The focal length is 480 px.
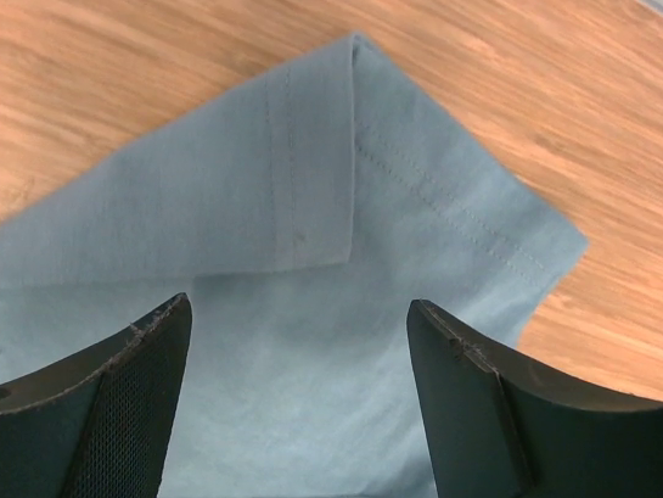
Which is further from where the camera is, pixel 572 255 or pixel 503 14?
pixel 572 255

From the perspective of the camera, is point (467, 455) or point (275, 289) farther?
point (275, 289)

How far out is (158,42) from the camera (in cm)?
13.5

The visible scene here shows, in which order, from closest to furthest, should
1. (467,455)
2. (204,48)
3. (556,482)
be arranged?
(556,482)
(467,455)
(204,48)

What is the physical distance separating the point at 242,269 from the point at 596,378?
0.493 feet

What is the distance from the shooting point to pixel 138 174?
14.3 cm

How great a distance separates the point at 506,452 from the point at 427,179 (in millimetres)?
99

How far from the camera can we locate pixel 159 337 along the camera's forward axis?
4.49 inches

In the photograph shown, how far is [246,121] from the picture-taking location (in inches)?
5.70

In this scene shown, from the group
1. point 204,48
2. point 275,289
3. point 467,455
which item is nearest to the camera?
point 467,455

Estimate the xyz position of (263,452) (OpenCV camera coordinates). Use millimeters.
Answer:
(-25, 76, 177)

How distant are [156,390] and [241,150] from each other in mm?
74

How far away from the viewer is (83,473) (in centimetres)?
7.4

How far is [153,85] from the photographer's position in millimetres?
137

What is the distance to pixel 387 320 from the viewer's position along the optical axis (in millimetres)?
171

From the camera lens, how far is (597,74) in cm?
16.3

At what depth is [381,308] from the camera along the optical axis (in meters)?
0.169

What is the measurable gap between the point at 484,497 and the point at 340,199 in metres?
0.096

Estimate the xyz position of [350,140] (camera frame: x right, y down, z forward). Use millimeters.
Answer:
(6, -34, 153)

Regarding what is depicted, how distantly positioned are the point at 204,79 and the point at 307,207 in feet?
0.163

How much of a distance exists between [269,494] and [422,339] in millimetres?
99

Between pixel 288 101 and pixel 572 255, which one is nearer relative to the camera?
pixel 288 101

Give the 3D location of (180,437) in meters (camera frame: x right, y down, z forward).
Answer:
(-0.054, 0.068, 0.168)
